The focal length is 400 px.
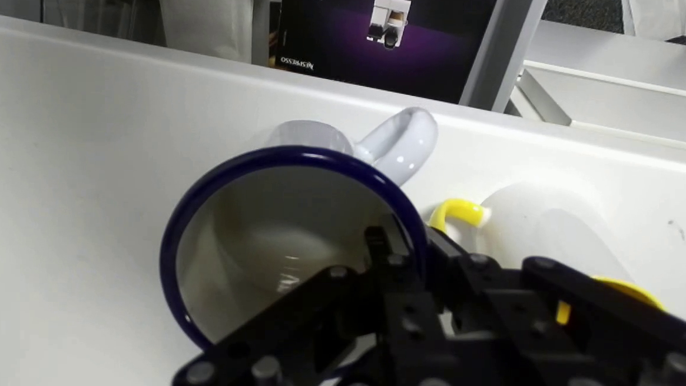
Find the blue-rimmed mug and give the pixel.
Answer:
(284, 229)

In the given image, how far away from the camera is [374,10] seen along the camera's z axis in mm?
412

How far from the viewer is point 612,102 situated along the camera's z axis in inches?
14.93

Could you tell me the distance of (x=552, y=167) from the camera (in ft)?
0.89

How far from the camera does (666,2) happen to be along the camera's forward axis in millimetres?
965

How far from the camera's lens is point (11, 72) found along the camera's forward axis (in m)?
0.29

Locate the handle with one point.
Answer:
(422, 139)

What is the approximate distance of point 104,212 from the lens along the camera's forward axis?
351mm

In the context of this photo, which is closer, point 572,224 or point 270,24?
point 572,224

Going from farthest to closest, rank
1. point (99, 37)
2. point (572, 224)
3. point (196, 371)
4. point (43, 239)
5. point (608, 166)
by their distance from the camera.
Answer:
1. point (43, 239)
2. point (99, 37)
3. point (608, 166)
4. point (572, 224)
5. point (196, 371)

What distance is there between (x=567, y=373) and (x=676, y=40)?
1.26 metres

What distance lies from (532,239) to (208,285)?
0.17m

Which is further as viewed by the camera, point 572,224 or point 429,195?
point 429,195

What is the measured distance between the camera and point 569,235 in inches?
9.03

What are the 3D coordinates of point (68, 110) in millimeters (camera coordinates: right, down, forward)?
(-213, -64, 303)

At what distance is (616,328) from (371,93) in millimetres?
213

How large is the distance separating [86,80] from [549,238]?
326mm

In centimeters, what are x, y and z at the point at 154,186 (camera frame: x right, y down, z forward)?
(-15.6, -0.6, 32.7)

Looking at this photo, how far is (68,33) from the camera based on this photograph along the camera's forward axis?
28.7cm
